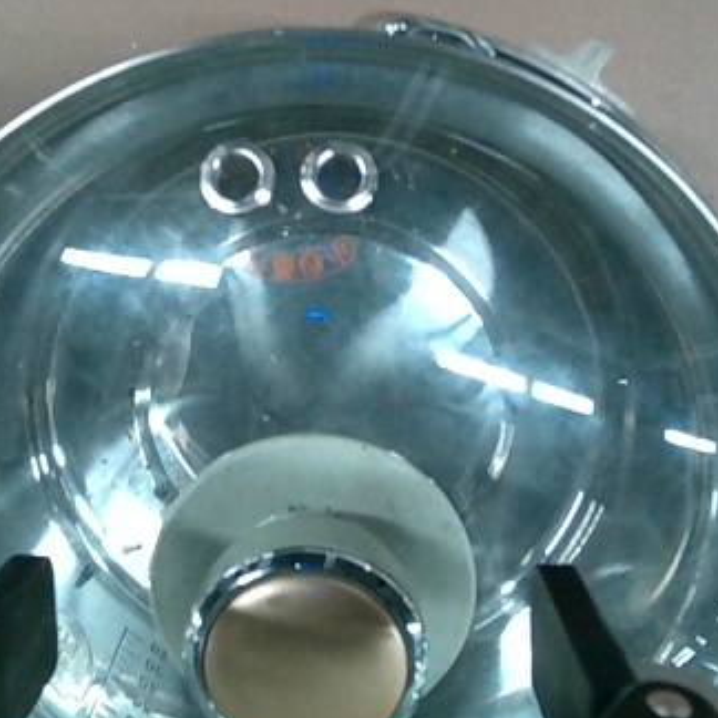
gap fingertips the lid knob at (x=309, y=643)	14 mm
